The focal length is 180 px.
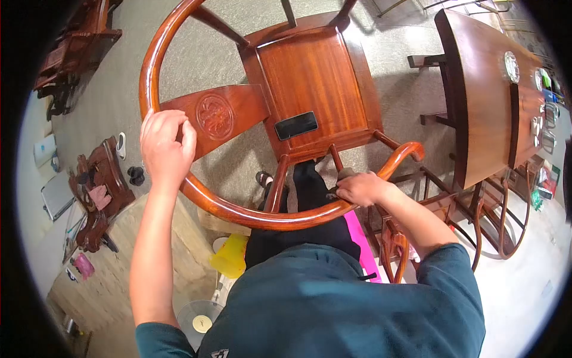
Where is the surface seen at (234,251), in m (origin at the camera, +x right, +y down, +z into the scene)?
(-0.471, 0.521, 1.238)

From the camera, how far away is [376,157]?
128.1 cm

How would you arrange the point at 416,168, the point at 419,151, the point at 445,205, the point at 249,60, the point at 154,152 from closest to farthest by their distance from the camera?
1. the point at 154,152
2. the point at 419,151
3. the point at 249,60
4. the point at 445,205
5. the point at 416,168

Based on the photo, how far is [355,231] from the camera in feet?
3.30

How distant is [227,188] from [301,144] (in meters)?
0.90

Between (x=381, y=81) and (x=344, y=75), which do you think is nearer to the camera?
(x=344, y=75)

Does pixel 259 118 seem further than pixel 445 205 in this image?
No

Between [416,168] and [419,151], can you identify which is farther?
[416,168]

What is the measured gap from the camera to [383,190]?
36.3 centimetres

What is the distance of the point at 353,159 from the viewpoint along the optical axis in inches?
50.11

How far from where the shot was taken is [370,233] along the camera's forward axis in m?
1.43

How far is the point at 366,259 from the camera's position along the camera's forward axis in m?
0.86

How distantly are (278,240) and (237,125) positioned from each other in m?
0.35

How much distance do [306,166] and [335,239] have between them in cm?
69.1

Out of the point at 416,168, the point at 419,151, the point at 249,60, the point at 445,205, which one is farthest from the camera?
the point at 416,168

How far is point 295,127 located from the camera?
0.71m

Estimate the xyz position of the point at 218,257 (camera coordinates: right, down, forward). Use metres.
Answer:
(-0.627, 0.602, 1.272)

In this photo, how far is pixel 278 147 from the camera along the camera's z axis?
2.488 ft

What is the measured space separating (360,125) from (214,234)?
1.63 metres

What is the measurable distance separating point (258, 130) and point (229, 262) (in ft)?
3.25

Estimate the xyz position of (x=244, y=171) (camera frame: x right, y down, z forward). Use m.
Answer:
(-0.389, -0.069, 1.312)

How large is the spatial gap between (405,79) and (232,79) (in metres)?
1.19

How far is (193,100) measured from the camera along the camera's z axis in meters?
0.31
